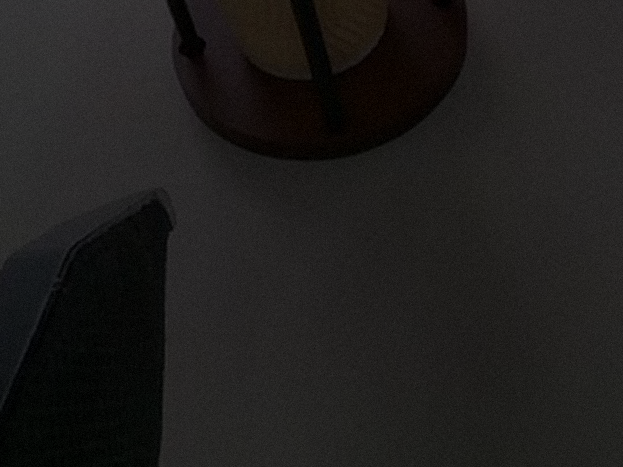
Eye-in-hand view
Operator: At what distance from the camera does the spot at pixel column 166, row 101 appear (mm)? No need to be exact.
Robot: 299 millimetres.
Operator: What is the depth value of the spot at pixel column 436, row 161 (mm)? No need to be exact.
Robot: Estimated at 277 millimetres.
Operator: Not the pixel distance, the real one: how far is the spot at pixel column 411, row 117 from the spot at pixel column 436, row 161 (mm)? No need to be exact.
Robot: Roughly 16 millimetres in a straight line.
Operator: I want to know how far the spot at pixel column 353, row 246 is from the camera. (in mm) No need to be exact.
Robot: The depth is 264 millimetres.
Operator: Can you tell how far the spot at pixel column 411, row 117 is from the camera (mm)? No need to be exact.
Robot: 282 millimetres from the camera.
